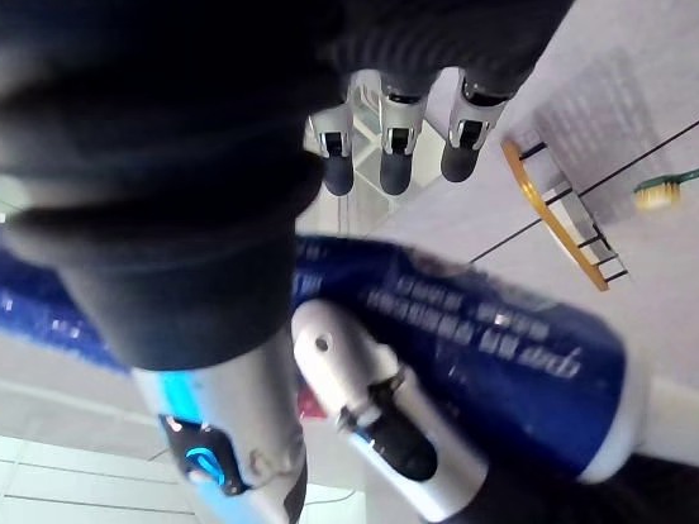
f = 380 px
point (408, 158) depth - 18cm
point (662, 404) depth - 7cm
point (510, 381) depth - 8cm
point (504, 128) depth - 53cm
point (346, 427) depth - 8cm
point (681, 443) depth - 8cm
